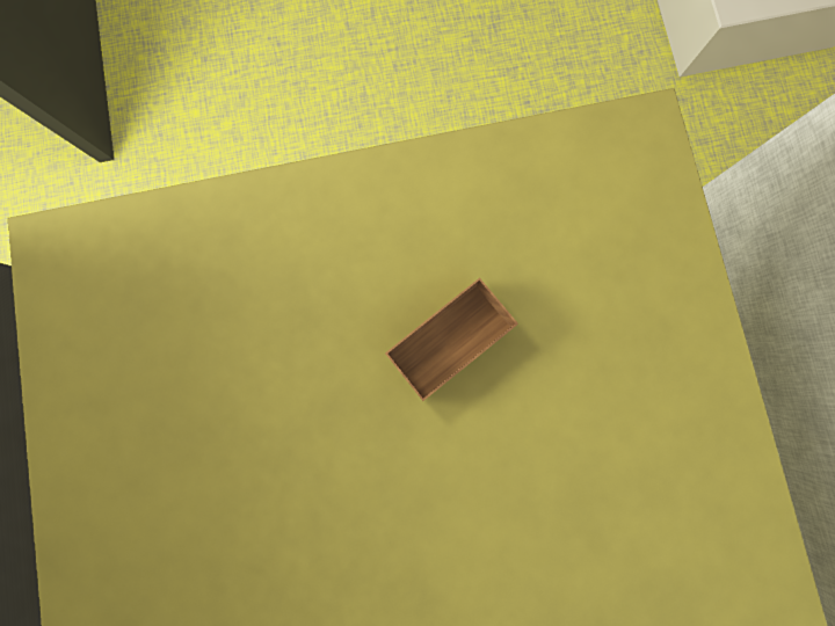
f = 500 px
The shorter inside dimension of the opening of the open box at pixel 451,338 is 2 inches.
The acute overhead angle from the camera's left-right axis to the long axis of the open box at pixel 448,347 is 39 degrees.
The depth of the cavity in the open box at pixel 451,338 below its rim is 1 inch.
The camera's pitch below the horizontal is 82 degrees.
